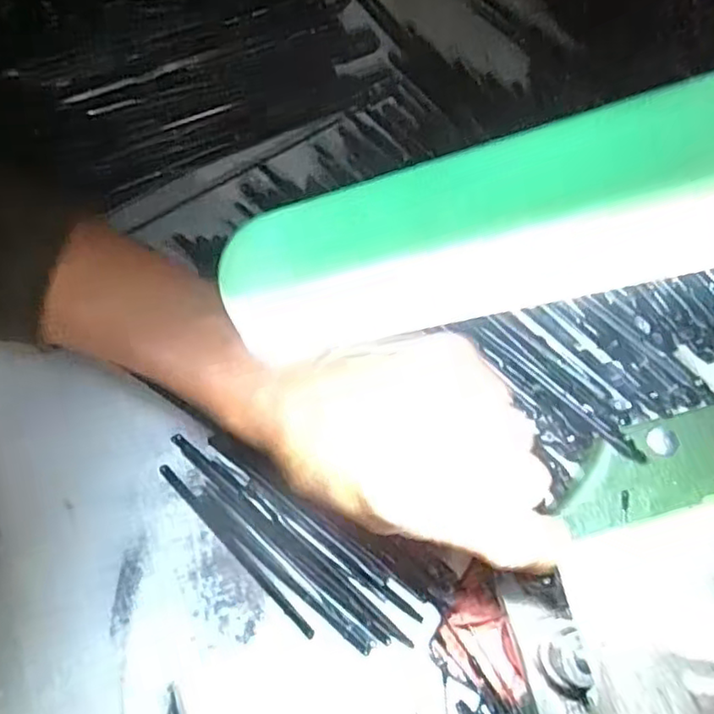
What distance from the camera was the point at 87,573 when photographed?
283mm

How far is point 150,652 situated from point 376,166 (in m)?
0.257

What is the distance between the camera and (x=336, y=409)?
0.783ft

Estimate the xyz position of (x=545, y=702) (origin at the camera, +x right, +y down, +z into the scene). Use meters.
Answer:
(0.072, 0.132, 0.249)

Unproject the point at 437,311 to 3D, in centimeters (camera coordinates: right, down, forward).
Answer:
(1.1, -0.6, 9.1)

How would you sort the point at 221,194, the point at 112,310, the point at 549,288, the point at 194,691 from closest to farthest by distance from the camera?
the point at 549,288
the point at 112,310
the point at 194,691
the point at 221,194

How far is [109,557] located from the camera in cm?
28.5

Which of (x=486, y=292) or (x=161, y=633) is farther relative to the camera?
(x=161, y=633)

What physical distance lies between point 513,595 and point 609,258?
0.691 feet

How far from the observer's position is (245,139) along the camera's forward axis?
0.332 meters

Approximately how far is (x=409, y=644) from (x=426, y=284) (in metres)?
0.234

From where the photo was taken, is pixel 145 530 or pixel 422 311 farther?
pixel 145 530

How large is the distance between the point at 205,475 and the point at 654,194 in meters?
0.255

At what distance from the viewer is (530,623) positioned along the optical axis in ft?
0.838

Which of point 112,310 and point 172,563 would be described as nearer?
point 112,310

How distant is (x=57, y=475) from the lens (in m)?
0.292

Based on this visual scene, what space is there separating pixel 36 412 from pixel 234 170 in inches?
5.98

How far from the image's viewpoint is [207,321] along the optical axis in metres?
0.246

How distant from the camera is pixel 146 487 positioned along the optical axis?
29.3cm

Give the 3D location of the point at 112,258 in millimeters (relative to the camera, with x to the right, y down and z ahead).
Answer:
(-91, -37, 242)

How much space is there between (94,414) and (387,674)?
0.174 meters

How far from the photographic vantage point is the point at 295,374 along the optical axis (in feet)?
0.799

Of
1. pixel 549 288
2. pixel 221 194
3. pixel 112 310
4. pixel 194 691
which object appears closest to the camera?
pixel 549 288
